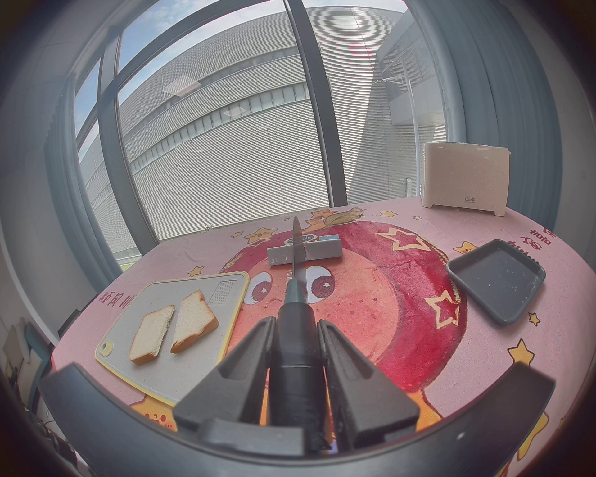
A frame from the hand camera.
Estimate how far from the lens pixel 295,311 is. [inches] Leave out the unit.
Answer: 3.4
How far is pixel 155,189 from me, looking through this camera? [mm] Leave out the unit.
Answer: 851
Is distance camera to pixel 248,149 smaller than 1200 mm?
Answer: Yes
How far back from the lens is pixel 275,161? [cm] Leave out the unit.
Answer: 76.2
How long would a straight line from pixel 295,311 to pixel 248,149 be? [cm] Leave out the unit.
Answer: 85.1
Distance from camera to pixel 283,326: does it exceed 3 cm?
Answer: Yes
